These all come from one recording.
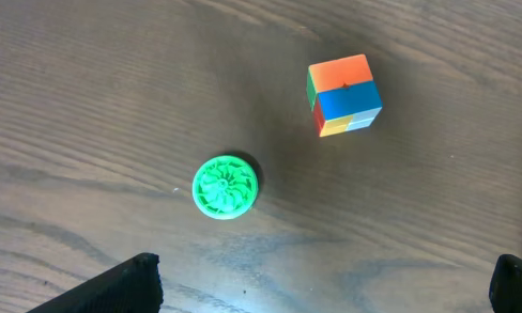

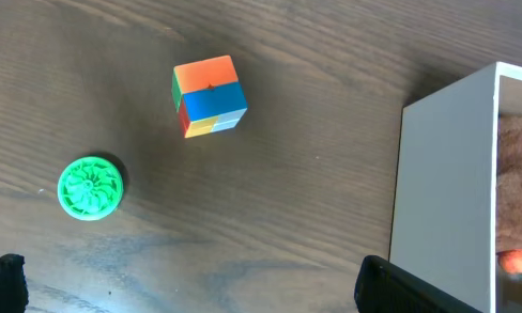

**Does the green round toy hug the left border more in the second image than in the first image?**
Yes

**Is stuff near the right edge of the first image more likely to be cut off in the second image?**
No

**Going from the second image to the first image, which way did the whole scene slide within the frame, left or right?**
Right

